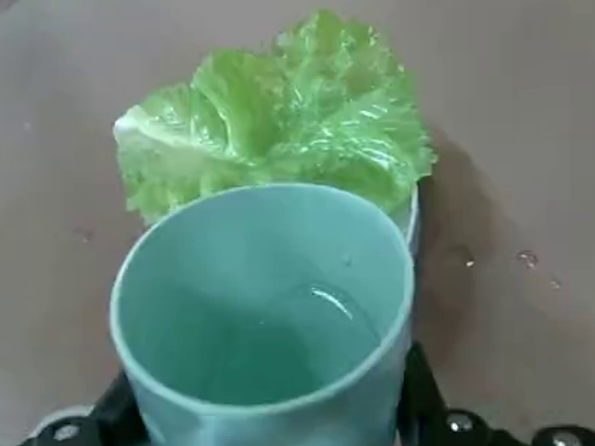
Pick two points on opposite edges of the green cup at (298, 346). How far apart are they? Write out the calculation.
Actual size ≈ 5.7 cm
Edges: (115, 346), (408, 346)
Apparent size = 408 - 115 = 293 px
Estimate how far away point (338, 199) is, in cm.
12.9
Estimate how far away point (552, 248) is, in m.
0.237
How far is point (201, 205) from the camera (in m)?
0.134
